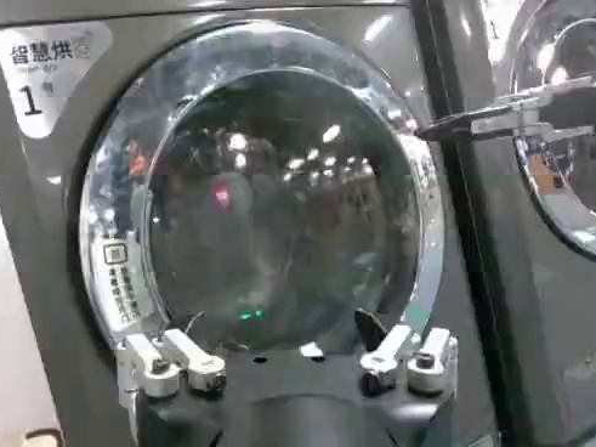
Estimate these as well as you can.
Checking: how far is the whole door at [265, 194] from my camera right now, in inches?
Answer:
22 inches
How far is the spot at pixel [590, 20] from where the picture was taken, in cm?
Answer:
89 centimetres
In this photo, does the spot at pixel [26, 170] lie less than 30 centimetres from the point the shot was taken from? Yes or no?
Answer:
No
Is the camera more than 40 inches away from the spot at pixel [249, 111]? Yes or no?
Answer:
No
